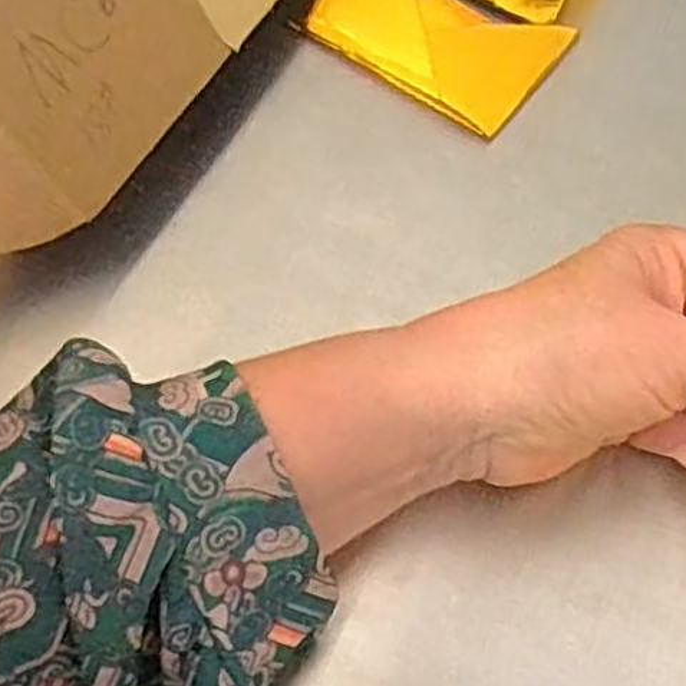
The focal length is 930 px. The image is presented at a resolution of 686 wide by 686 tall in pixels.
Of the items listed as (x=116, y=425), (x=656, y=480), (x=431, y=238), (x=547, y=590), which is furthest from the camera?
(x=431, y=238)

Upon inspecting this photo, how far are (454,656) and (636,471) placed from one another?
0.308 ft

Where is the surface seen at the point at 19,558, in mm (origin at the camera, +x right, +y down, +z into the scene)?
(-79, 53, 232)

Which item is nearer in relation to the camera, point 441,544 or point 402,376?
point 402,376

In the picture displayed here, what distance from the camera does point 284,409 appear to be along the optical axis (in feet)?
0.816

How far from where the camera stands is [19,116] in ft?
0.998

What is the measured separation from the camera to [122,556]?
0.769ft

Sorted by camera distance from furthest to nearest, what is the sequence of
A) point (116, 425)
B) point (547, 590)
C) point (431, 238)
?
point (431, 238), point (547, 590), point (116, 425)

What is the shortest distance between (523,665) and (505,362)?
9.9 cm

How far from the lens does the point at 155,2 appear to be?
1.109 feet

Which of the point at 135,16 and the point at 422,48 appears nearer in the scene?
the point at 135,16

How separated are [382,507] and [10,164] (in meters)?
0.163

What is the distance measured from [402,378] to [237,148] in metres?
0.175

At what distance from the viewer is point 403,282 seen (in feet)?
1.137

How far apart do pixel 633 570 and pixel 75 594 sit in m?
0.171

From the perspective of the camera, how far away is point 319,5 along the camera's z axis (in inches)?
15.91

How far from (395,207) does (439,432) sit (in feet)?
0.417

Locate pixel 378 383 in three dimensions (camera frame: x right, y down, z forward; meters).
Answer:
(0.010, 0.011, 0.253)

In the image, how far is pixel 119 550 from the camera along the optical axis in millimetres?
234

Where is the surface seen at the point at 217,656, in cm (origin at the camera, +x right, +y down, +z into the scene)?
(-3.3, 8.3, 24.5)

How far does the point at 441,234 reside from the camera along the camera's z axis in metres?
0.354

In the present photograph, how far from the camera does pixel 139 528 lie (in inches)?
9.24

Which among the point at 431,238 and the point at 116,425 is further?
the point at 431,238
